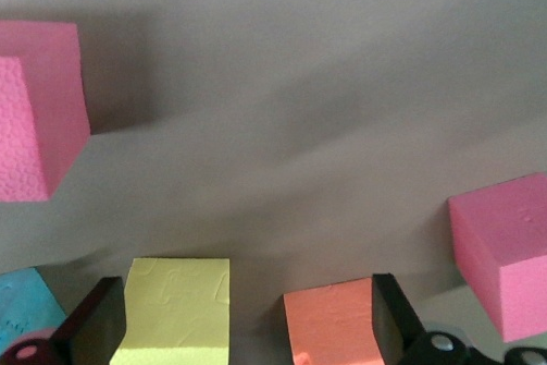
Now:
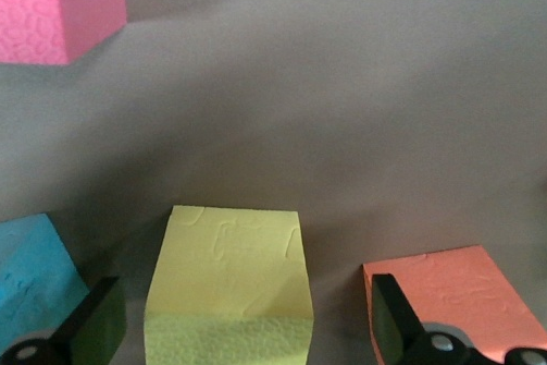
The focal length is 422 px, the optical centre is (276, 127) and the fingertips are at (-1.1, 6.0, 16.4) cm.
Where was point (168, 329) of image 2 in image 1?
[125, 360]
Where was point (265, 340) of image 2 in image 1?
out of view
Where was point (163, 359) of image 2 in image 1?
out of view
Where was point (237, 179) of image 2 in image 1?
[184, 236]
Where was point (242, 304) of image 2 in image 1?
[179, 338]
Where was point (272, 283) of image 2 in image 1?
[202, 321]
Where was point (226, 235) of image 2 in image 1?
[172, 282]
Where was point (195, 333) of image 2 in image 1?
[145, 362]
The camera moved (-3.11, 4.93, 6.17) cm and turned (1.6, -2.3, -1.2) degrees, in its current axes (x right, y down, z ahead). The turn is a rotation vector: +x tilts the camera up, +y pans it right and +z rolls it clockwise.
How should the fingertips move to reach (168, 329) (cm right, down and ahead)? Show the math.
Match in image 1: (125, 360)
Lens distortion: small
Corrected for the turn = (125, 360) rotated by (-1.6, 2.3, 1.2) degrees = (137, 369)
Parallax in y = 369 - 329 = 40 px
Pixels from centre = 369 - 127 = 242 px
Depth = (focal length * move down - pixels from centre * move ahead) / parallax = (422 * 4.93 - 242 * 6.17) / 40 = (2080.46 - 1493.14) / 40 = 587.32 / 40 = 14.7 cm
Right of the camera = (x - centre x) * depth / focal length = (168 - 276) * 14.7 / 422 = -3.8 cm
Down from the camera = (y - centre y) * depth / focal length = (329 - 127) * 14.7 / 422 = 7.0 cm
Offset = (right, down, depth) - fingertips = (-3.8, 7.0, 14.7) - (-1.1, 6.0, 16.4) = (-2.7, 1.0, -1.7) cm
If I closed now, would that point be between the fingertips? maybe
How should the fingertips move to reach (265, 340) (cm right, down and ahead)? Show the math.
Match in image 1: out of view, so can't triangulate
Estimated depth ≈ 15.1 cm
Right of the camera = (x - centre x) * depth / focal length = (265 - 276) * 15.1 / 422 = -0.4 cm
Down from the camera = (y - centre y) * depth / focal length = (340 - 127) * 15.1 / 422 = 7.6 cm
Offset = (right, down, depth) - fingertips = (-0.4, 7.6, 15.1) - (-1.1, 6.0, 16.4) = (0.7, 1.6, -1.3) cm
If I closed now, would that point be between the fingertips? maybe
